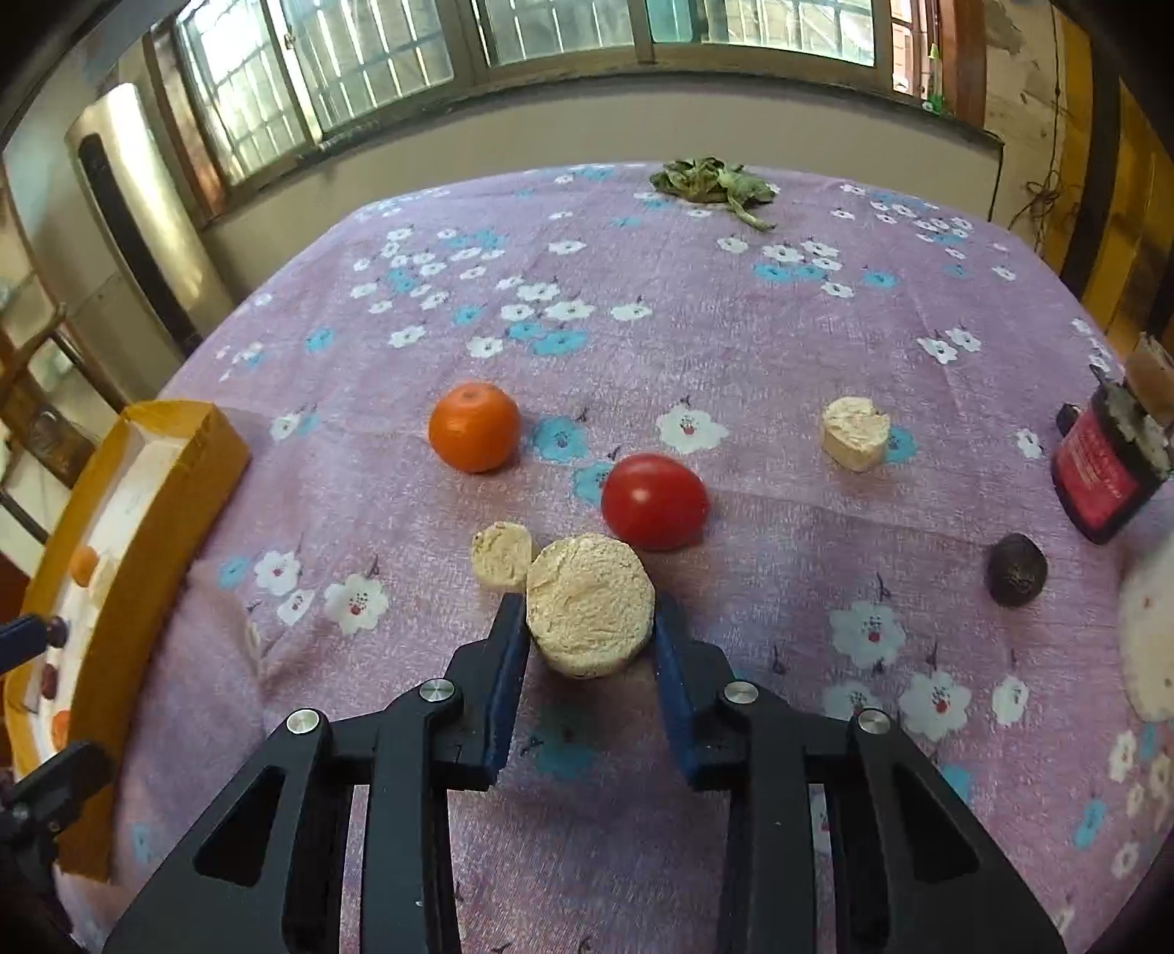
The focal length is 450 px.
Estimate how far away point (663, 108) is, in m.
0.759
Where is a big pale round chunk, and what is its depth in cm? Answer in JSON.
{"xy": [591, 615], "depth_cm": 10.7}
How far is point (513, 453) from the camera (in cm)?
17.7
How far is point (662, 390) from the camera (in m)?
0.186
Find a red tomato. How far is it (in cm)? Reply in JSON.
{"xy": [655, 501], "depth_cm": 12.7}
